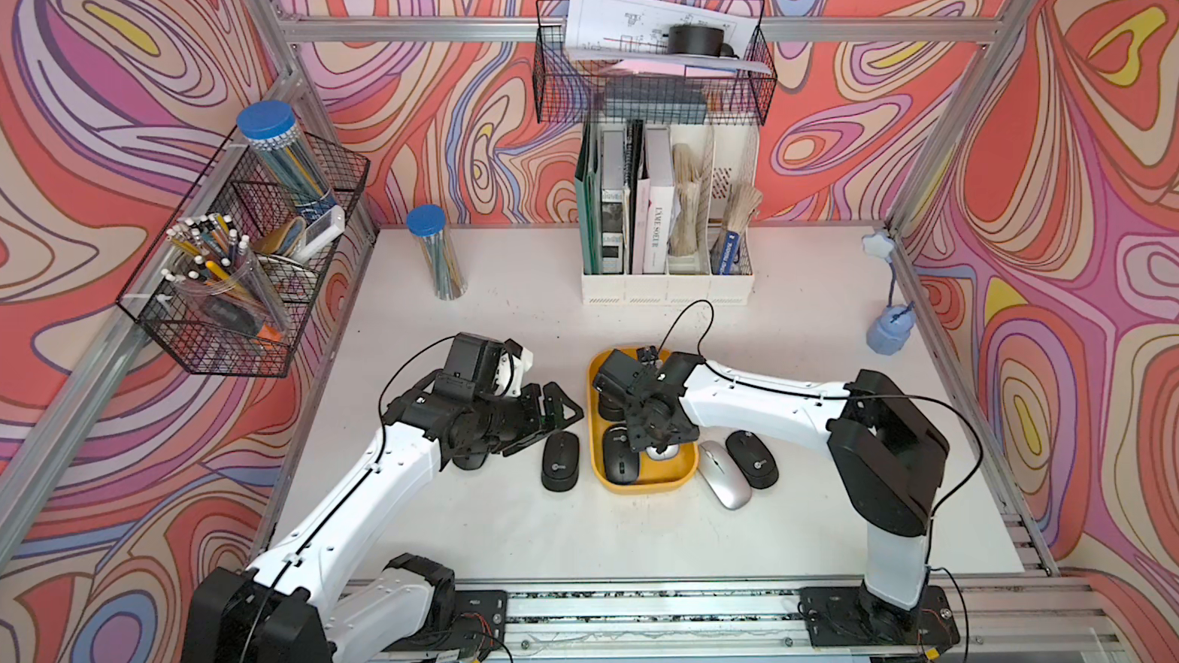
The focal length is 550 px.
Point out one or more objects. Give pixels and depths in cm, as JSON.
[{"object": "clear pen holder cup", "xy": [207, 255], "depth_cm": 61.0}, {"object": "blue lid tube in basket", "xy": [271, 128], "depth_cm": 70.4}, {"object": "green folder", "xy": [589, 186], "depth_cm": 88.5}, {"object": "white file organizer", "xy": [668, 213], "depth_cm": 96.4}, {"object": "white papers in basket", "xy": [598, 21], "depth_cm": 86.8}, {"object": "black tape roll", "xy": [683, 40], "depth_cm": 84.2}]
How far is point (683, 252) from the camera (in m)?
1.154
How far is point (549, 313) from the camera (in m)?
1.089
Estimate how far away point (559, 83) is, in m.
1.020
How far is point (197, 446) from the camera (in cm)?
75.8
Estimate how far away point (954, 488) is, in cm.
51.7
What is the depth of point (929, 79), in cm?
100.1
